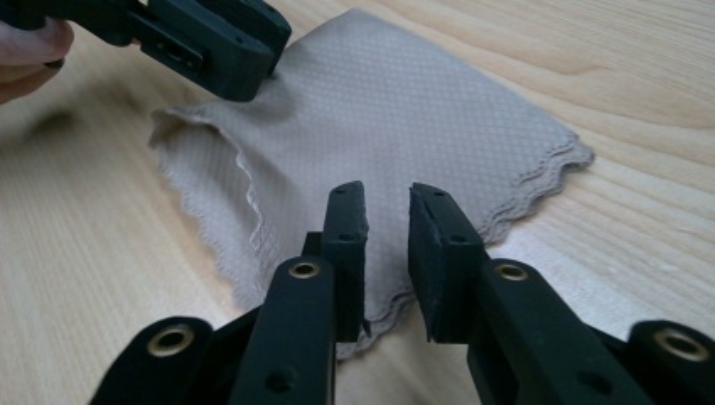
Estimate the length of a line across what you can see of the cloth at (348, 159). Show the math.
Physical size ~ 12.9 cm
Opposite edges: (217, 267), (466, 64)
Size in pixels = sqrt((466 - 217)**2 + (267 - 64)**2) = 321 px
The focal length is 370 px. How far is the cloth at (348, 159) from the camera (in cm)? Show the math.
Depth = focal length * physical size / size in pixels = 370 * 12.9 / 321 = 14.9 cm
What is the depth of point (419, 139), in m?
0.139
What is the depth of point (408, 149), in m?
0.136
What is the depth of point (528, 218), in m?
0.122
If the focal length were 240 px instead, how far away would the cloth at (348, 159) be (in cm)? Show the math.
Depth = focal length * physical size / size in pixels = 240 * 12.9 / 321 = 9.6 cm
